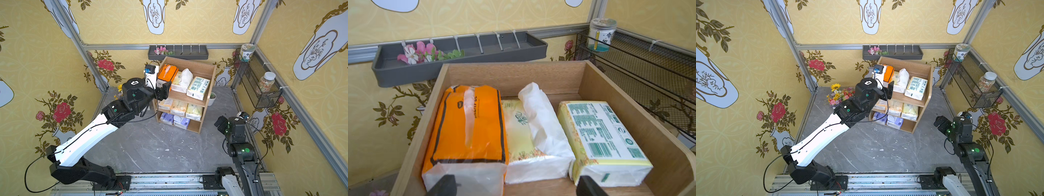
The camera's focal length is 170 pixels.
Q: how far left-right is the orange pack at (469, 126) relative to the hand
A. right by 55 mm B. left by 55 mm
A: B.
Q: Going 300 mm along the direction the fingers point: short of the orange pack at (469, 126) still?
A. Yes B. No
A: B.
